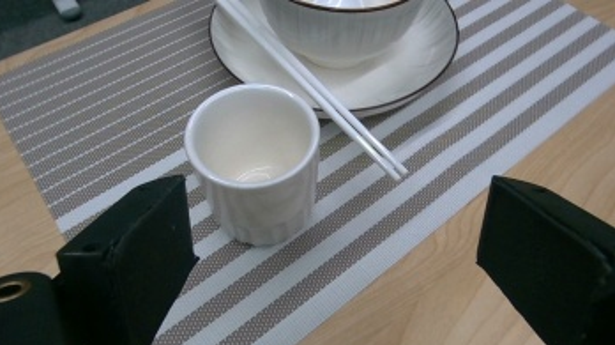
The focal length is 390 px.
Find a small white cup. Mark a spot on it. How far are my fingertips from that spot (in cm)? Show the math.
Where the fingertips would meet: pixel (329, 195), depth ≈ 10.8 cm
Small white cup: pixel (253, 160), depth ≈ 24.2 cm
Forward = object depth - fingertip depth = 24.2 - 10.8 = 13.4 cm
Right of the fingertips ≈ -4.2 cm
Down from the fingertips ≈ -2.8 cm
Straight-line distance = sqrt(forward^2 + right^2 + down^2) = sqrt(13.4^2 + (-4.2)^2 + (-2.8)^2) = 14.3 cm
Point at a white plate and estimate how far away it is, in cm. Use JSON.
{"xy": [416, 66], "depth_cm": 28.8}
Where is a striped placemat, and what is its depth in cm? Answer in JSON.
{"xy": [98, 98], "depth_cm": 28.6}
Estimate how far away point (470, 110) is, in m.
0.284
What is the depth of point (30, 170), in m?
0.254
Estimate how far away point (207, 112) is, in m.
0.194
